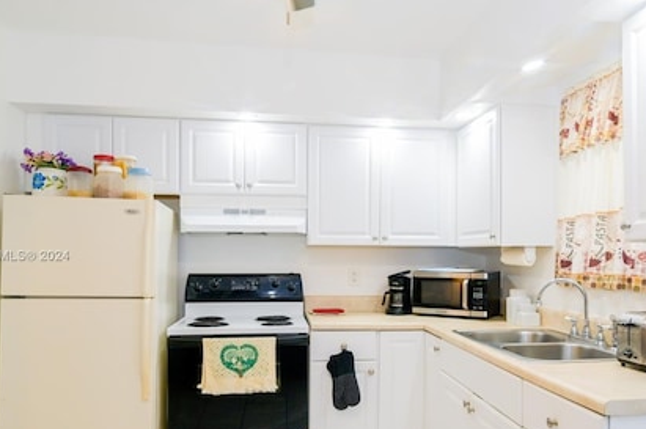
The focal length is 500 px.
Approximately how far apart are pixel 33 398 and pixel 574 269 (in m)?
2.73

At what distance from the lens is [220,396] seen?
2.60m

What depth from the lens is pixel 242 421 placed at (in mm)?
2613

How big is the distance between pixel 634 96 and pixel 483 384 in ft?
3.95

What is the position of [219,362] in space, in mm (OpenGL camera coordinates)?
(-528, -769, -2596)

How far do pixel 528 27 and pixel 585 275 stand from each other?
1.17m

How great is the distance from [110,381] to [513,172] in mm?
2319

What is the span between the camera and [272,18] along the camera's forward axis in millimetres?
2732

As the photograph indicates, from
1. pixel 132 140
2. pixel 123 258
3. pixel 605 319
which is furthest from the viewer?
pixel 132 140

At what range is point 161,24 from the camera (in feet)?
9.37

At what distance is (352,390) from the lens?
265cm

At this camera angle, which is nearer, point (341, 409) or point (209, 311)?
point (341, 409)

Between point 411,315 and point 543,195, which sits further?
point 411,315

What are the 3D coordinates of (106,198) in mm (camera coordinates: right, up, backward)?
(-1073, 68, -2646)

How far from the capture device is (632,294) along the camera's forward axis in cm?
202

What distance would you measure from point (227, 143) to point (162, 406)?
5.13 ft

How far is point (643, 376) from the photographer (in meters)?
1.47

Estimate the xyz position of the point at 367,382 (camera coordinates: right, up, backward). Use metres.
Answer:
(0.25, -0.96, -2.77)

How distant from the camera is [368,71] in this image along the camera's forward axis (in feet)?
10.3

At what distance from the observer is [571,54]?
2096 mm

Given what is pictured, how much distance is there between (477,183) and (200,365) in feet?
6.12

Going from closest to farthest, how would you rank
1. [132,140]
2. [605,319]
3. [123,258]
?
[605,319]
[123,258]
[132,140]

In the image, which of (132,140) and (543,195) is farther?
(132,140)
